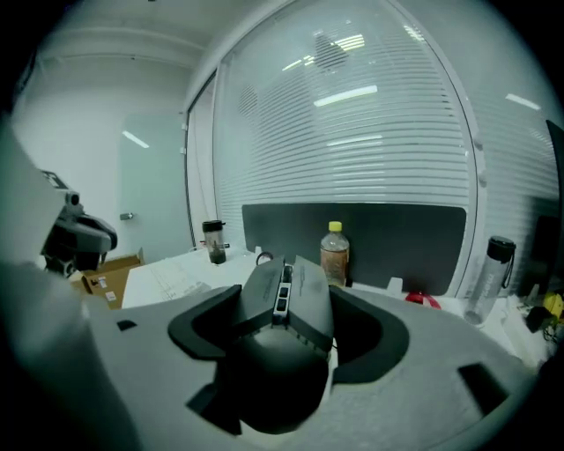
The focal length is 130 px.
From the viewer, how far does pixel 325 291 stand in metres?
0.094

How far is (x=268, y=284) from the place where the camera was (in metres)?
0.098

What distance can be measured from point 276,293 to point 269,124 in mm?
656

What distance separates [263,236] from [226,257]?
0.721 feet

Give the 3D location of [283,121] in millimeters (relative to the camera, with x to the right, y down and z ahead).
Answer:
(2, -419, 473)

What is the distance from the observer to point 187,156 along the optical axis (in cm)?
143.7

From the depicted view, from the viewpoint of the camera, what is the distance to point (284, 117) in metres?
0.468

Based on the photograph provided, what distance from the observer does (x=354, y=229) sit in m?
0.345

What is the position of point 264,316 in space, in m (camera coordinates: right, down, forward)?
(-0.012, 0.062, 0.076)

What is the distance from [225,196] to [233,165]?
0.218 metres

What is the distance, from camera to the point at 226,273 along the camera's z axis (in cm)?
48.6

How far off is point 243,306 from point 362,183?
16.21 inches

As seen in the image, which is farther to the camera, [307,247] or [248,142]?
[248,142]

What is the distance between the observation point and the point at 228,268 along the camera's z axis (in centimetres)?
52.8

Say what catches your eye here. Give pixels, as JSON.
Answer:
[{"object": "mouse", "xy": [284, 304]}]

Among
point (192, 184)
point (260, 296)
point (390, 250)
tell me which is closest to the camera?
point (260, 296)

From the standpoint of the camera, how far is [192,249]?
1570 millimetres

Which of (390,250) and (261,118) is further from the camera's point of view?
(261,118)
